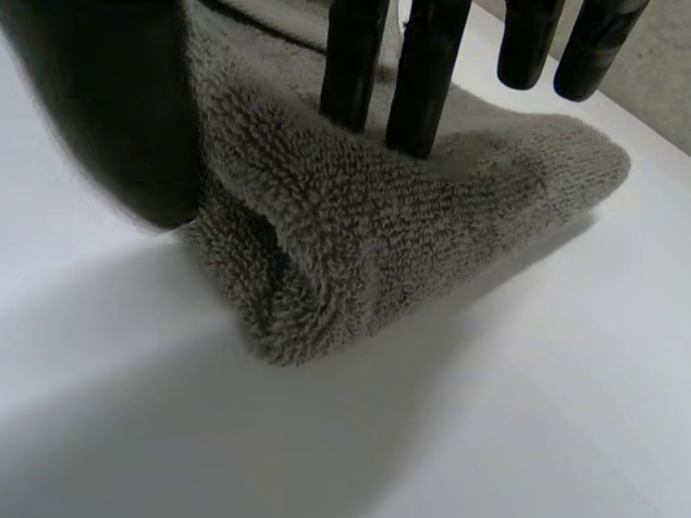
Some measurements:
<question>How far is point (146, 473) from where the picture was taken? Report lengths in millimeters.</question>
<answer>151 millimeters</answer>
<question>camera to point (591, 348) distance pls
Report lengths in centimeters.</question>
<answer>23.8 centimeters</answer>
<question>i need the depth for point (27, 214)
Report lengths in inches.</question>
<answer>7.7 inches</answer>
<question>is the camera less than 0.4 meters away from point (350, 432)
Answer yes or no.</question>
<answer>yes</answer>
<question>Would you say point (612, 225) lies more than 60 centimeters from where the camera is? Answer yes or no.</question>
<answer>no</answer>
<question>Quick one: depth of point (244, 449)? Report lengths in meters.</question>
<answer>0.163 meters</answer>
